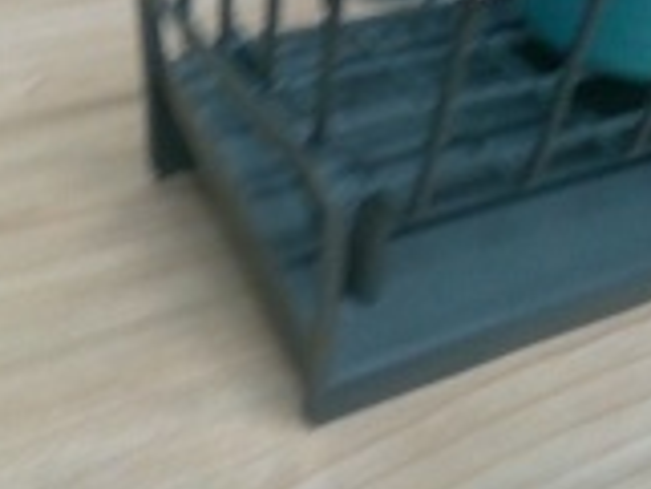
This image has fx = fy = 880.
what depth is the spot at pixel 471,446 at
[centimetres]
18.8 centimetres
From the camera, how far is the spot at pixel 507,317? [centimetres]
19.8 centimetres
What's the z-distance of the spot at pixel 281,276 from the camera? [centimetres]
18.5 centimetres
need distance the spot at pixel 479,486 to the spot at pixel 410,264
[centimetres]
5.0 centimetres
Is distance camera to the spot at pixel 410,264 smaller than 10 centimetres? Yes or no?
no
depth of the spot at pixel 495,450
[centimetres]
18.8 centimetres
